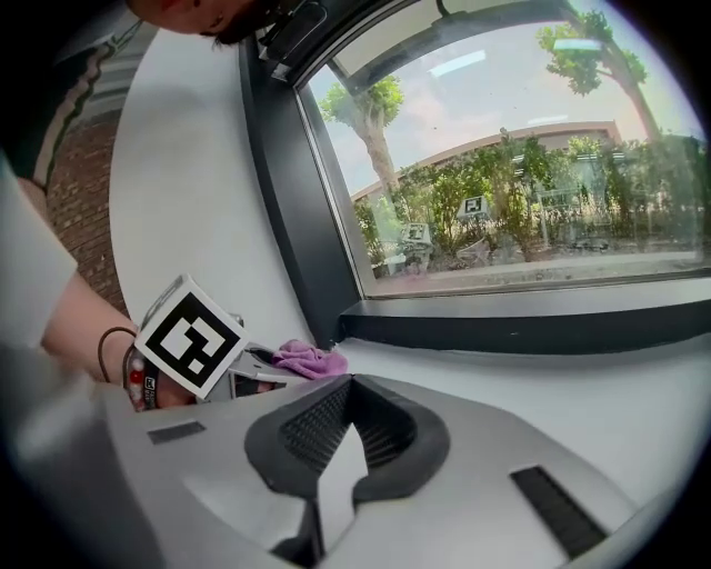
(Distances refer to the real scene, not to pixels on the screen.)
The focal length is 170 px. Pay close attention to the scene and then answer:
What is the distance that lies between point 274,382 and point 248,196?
0.29m

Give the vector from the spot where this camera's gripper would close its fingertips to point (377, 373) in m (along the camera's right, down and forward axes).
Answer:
(0.035, 0.061, 0.108)

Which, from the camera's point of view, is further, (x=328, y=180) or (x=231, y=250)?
(x=328, y=180)

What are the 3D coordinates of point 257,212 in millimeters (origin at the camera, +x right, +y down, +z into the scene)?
(-169, -132, 248)

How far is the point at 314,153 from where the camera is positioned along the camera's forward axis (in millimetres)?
288

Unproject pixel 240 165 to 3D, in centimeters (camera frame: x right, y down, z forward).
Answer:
(-20.3, -21.9, 21.9)

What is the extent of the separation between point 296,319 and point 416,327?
0.673 ft

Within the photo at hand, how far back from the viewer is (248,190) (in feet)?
0.77

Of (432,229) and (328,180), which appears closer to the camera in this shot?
(432,229)

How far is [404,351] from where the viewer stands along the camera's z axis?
23.7 centimetres

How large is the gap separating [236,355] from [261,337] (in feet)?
0.51

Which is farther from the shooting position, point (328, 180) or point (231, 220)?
point (328, 180)

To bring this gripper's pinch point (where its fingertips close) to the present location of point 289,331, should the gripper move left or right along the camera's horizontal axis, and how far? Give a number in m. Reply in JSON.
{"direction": "left", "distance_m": 0.113}

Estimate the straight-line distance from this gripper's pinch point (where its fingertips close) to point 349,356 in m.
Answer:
0.17

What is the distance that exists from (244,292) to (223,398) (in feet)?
0.55

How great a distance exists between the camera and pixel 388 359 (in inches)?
9.23

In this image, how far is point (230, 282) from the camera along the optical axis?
0.715 feet

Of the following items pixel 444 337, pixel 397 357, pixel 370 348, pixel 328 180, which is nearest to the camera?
pixel 444 337

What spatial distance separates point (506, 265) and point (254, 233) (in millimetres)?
394

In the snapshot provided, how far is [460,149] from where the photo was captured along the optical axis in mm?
181

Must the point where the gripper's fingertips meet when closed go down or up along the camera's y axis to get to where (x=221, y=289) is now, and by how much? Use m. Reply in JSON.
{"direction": "up", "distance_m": 0.054}

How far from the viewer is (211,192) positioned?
19.2cm

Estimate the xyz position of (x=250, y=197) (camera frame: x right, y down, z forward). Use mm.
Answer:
(-181, -159, 238)

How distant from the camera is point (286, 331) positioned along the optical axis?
27.9cm

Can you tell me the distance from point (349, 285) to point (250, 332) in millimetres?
201

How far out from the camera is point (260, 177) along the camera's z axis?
0.24 m

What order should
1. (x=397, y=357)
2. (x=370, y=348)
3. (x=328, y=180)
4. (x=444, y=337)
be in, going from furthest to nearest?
(x=328, y=180) > (x=370, y=348) > (x=397, y=357) > (x=444, y=337)
